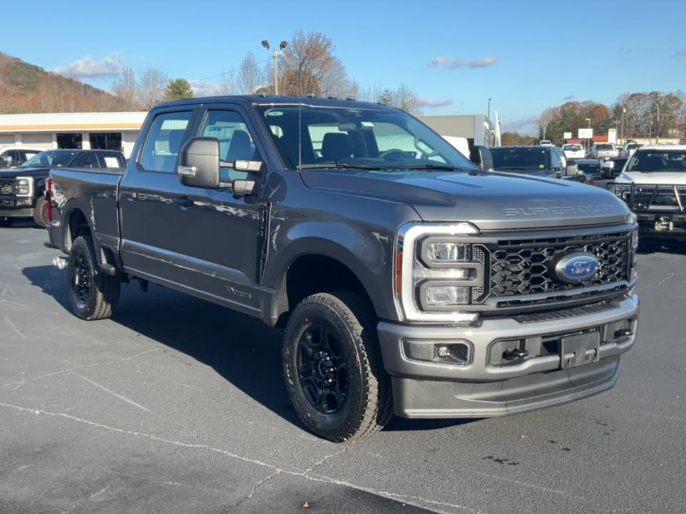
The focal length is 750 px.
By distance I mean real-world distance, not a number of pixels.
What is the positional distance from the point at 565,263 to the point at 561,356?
19.5 inches

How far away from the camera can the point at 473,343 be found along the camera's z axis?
3781 millimetres

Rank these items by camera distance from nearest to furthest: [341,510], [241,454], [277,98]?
1. [341,510]
2. [241,454]
3. [277,98]

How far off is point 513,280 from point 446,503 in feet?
3.87

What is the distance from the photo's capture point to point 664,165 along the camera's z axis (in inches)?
549

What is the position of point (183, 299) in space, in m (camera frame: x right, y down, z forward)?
(-1.85, 0.49, 8.73)

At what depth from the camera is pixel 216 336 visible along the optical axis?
7.04 metres

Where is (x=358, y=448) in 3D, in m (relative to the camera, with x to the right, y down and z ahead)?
(0.09, 1.11, 4.34)

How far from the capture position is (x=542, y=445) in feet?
14.5

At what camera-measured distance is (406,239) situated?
3.81m

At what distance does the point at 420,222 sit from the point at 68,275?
5.12m

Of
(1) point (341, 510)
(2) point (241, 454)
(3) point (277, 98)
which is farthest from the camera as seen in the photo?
(3) point (277, 98)

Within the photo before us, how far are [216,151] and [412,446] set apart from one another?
2.26 meters

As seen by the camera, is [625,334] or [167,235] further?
[167,235]

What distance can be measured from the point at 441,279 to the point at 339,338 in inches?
29.1

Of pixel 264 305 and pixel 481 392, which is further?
pixel 264 305

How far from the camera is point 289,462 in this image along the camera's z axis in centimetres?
414

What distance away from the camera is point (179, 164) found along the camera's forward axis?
519cm

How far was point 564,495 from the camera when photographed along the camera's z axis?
375 centimetres

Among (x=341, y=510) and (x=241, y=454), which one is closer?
(x=341, y=510)

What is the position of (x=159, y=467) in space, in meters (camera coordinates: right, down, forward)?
(-1.00, 1.14, 4.07)

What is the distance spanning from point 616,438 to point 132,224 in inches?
164

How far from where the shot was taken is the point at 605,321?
13.8ft
